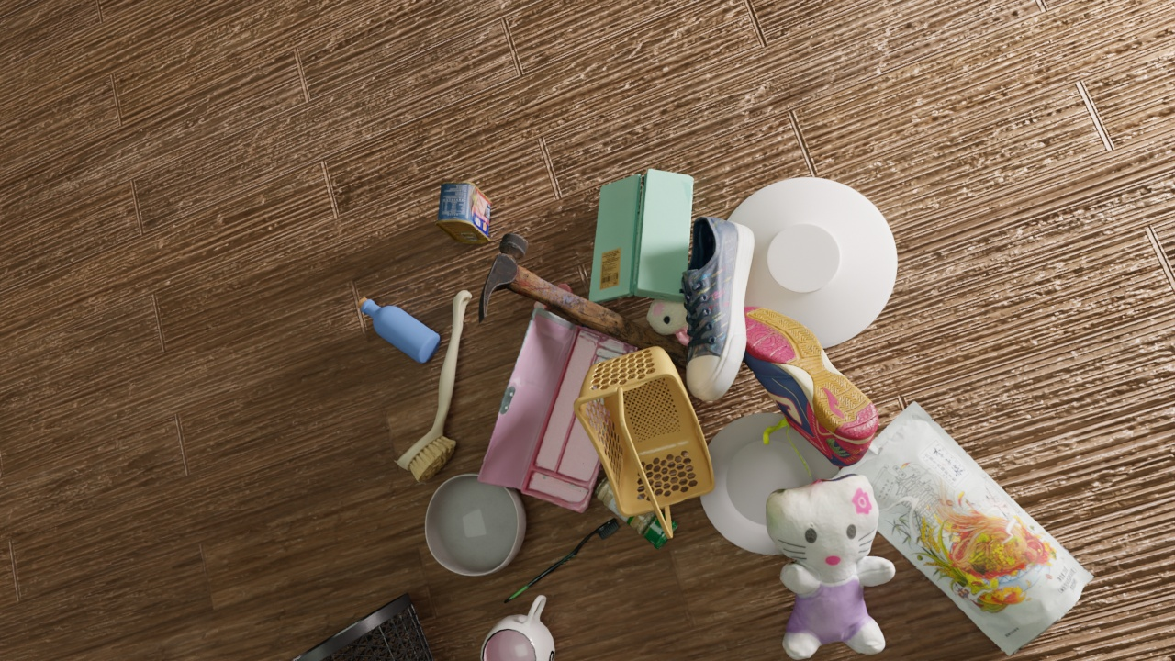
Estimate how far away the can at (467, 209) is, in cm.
116.6
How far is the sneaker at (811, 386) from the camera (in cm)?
102.5
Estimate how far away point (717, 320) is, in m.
0.989
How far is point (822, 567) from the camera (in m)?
0.935
